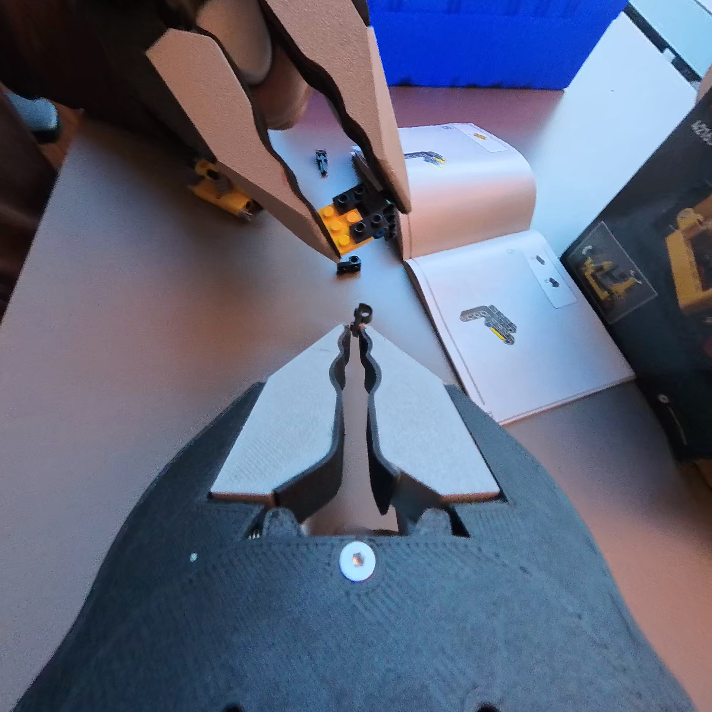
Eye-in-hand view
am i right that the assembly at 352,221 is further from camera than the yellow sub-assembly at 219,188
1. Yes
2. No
2

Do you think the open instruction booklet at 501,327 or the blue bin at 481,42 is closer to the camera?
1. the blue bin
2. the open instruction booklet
2

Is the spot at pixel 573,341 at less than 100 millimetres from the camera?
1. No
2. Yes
1

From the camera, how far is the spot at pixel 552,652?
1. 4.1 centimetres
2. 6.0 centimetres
1

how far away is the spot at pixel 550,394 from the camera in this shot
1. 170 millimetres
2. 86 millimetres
1

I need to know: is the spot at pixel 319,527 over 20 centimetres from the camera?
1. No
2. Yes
1

